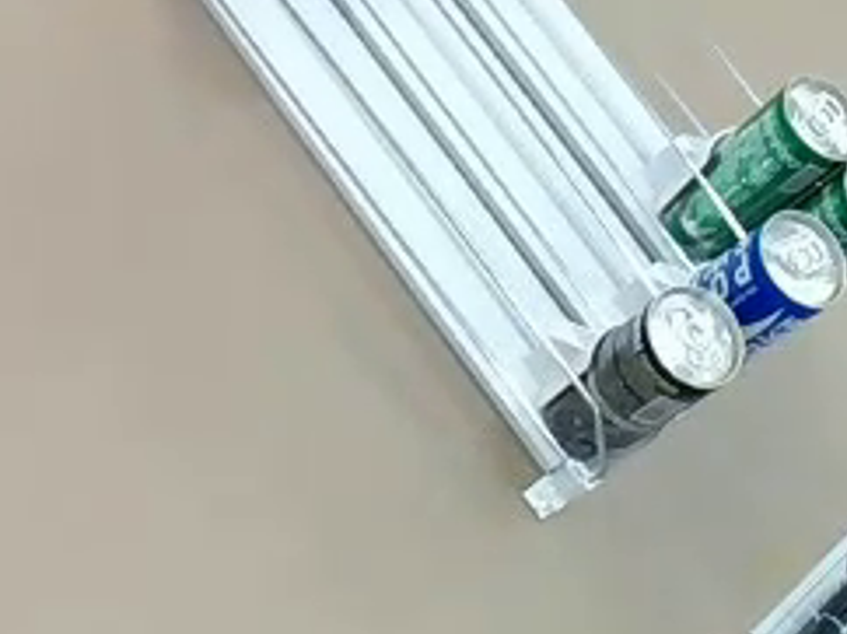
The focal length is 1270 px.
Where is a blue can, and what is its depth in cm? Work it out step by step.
Position in the image: (785, 274)
Opposite edges: (749, 236), (807, 316)
Span in the image = sqrt((807 - 749)**2 + (316 - 236)**2) = 99 px
Real span ~ 4.6 cm
Distance = focal length * real span / span in the image = 1270 * 4.6 / 99 = 59.0 cm
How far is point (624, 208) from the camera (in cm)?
73.8
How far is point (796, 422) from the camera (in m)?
0.752
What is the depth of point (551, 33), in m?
0.761
